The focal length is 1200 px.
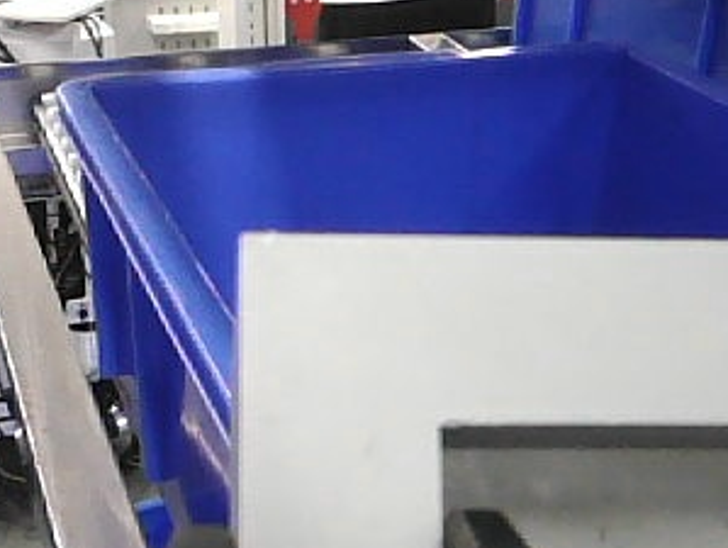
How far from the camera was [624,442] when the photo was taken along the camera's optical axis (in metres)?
0.124

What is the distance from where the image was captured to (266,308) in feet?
0.392

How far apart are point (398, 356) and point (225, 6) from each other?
2240 mm

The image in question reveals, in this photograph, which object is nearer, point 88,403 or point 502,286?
point 502,286

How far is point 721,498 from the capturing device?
0.128 m

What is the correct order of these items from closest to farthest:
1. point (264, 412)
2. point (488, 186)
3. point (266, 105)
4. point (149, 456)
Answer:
point (264, 412), point (149, 456), point (266, 105), point (488, 186)

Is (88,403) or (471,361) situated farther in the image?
(88,403)

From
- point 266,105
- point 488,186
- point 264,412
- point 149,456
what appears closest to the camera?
point 264,412

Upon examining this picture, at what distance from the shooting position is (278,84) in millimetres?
643

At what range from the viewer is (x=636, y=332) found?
0.121 m

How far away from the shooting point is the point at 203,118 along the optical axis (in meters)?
0.630

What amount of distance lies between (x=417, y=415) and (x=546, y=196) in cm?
63.8

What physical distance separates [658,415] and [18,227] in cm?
70.3

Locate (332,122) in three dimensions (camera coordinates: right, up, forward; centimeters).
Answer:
(-1.8, 8.3, 66.2)

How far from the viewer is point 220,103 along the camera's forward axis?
631 millimetres

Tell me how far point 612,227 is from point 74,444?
1.195 ft

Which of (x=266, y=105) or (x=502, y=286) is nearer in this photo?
(x=502, y=286)

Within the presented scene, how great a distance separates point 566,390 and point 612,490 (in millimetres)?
15

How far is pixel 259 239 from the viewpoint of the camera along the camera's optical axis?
0.122m

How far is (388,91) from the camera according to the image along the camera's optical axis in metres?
0.669

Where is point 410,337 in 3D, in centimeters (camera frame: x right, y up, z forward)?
(0.5, -0.6, 12.0)

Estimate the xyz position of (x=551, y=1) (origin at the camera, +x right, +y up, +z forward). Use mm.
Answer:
(177, 259, 1154)

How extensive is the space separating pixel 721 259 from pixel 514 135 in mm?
598
